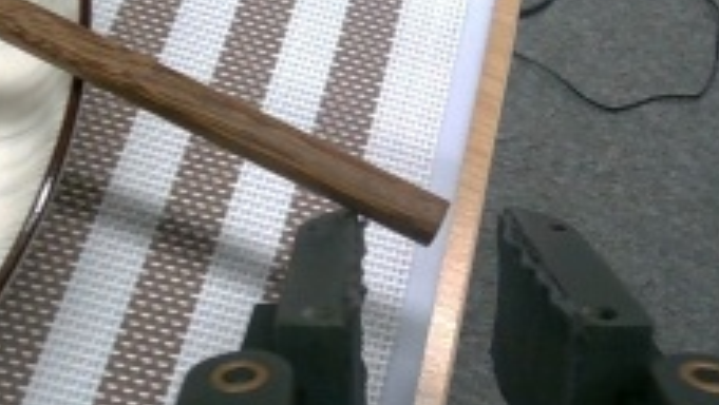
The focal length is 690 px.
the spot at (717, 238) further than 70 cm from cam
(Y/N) Y
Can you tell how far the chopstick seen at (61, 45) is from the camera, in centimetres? Around 8.8 cm
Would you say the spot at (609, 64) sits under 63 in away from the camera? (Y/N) Y
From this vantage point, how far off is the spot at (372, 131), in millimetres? Around 144 mm
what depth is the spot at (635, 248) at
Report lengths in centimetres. Around 86.4 cm
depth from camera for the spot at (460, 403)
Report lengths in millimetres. Around 767 mm
